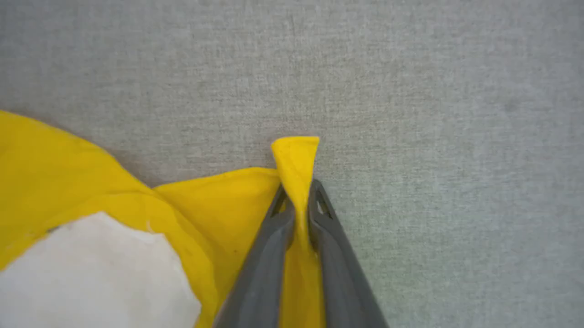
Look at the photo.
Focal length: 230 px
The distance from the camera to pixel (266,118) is 10.1 cm.
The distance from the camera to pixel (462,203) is 10.2 cm.
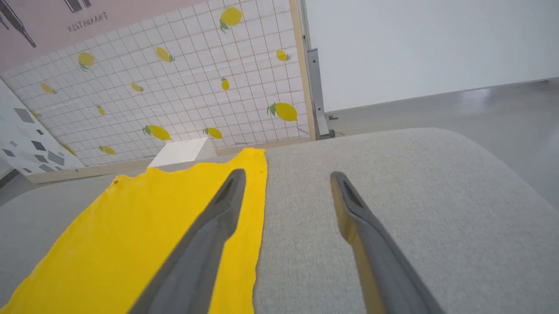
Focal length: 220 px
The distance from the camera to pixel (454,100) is 96.2 cm.
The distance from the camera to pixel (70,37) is 72.4 cm.
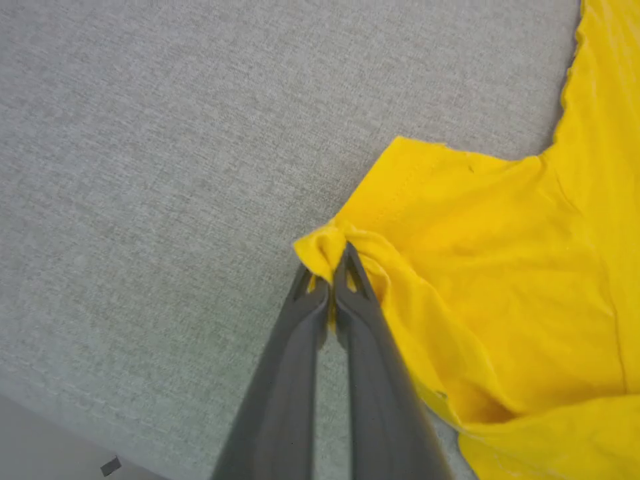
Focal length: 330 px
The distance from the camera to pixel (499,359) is 13.2 cm.
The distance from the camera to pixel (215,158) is 12.9 cm.
